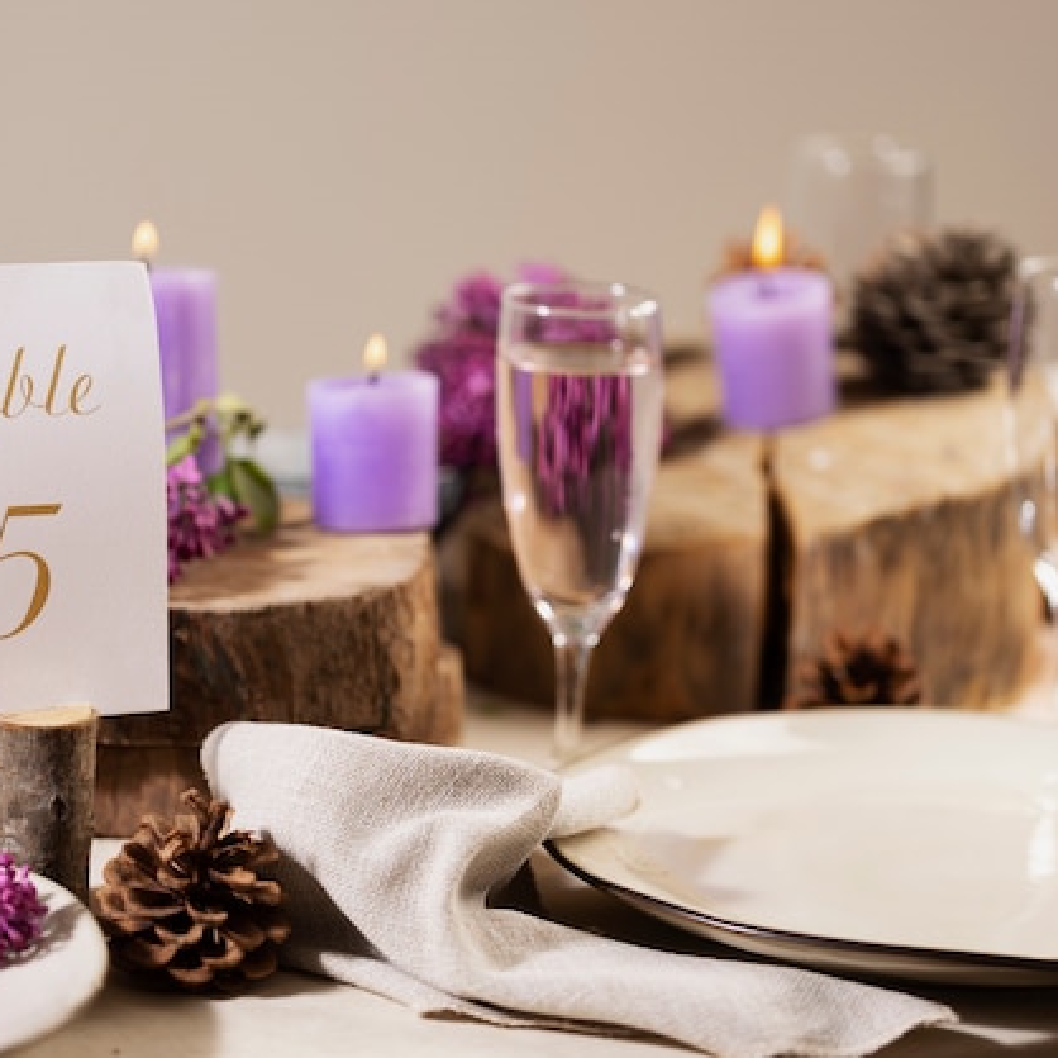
Out of the wine glass at x=578, y=459 and the lavender candle at x=773, y=340, closest to the camera is the wine glass.
Out of the tree stump slice at x=785, y=560 and the white table number card at x=13, y=489, closest to the camera is the white table number card.
